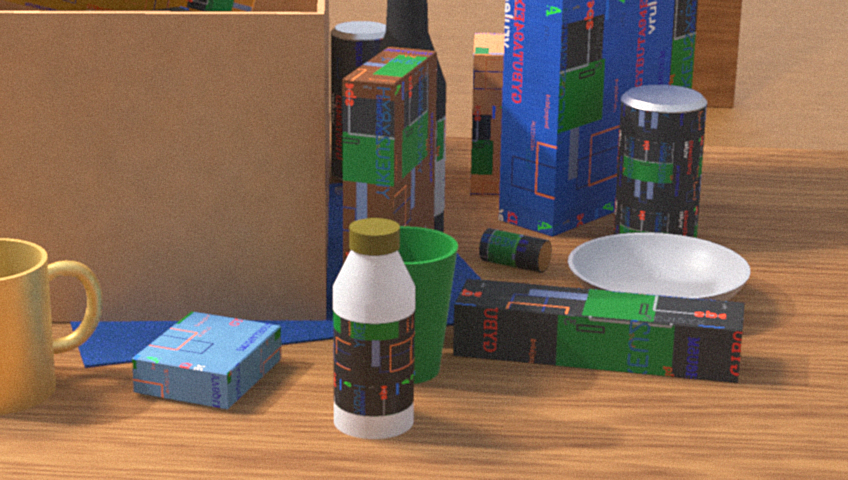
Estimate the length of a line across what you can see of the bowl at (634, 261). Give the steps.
Actual size: about 13.0 cm
Opposite edges: (569, 256), (749, 272)
Size in pixels = sqrt((749 - 569)^2 + (272 - 256)^2) = 181 px
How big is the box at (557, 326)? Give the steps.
Actual size: about 19.0 cm
Opposite edges: (454, 317), (741, 343)
Size in pixels = sqrt((741 - 454)^2 + (343 - 317)^2) = 288 px
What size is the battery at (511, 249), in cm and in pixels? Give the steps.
Actual size: about 5.4 cm
Opposite edges: (480, 243), (550, 257)
Size in pixels = sqrt((550 - 480)^2 + (257 - 243)^2) = 71 px
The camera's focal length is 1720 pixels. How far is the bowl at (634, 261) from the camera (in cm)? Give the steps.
Distance from the camera = focal length * actual size / size in pixels = 1720 * 13.0 / 181 = 123.5 cm
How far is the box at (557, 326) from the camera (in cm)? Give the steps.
Distance from the camera = focal length * actual size / size in pixels = 1720 * 19.0 / 288 = 113.5 cm
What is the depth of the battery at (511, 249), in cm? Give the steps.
Distance from the camera = focal length * actual size / size in pixels = 1720 * 5.4 / 71 = 130.8 cm
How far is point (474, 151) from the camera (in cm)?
146.1
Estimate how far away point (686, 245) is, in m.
1.30
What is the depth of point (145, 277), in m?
1.20
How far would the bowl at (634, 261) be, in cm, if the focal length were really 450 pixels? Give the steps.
Distance from the camera = focal length * actual size / size in pixels = 450 * 13.0 / 181 = 32.3 cm
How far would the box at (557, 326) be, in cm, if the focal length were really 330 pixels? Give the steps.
Distance from the camera = focal length * actual size / size in pixels = 330 * 19.0 / 288 = 21.8 cm
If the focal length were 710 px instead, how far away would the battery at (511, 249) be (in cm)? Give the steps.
Distance from the camera = focal length * actual size / size in pixels = 710 * 5.4 / 71 = 54.0 cm
